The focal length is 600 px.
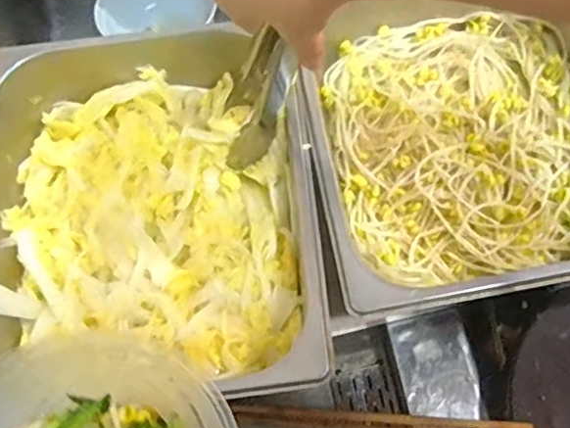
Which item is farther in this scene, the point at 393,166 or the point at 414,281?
the point at 393,166

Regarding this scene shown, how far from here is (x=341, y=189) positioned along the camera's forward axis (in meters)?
0.549

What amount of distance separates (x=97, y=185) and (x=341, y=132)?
228 millimetres

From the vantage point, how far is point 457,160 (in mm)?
536

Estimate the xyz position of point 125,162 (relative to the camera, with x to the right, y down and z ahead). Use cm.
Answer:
(-14.0, -4.3, 55.7)

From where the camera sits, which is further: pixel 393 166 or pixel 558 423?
pixel 393 166

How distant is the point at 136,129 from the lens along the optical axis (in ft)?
1.855

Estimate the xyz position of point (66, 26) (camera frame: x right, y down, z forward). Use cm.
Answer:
(-34.4, -29.1, 102.6)

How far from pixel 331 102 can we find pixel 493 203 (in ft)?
0.636

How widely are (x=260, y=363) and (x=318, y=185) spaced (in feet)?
0.501

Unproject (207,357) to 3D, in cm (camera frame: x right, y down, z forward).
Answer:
(-6.2, 12.0, 48.6)

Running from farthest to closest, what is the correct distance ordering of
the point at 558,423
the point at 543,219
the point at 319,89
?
the point at 319,89, the point at 543,219, the point at 558,423

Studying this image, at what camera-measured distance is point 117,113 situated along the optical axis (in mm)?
573

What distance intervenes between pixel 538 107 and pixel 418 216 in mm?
150

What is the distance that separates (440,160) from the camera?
21.03 inches

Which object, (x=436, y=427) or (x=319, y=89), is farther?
(x=319, y=89)

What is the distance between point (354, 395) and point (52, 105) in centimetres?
39.0

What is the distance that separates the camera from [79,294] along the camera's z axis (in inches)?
20.06

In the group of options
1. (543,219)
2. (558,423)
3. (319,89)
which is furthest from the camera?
(319,89)

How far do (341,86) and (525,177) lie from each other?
203 mm

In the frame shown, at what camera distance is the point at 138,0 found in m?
0.947

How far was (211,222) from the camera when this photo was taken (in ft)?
1.723

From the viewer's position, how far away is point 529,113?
537 millimetres
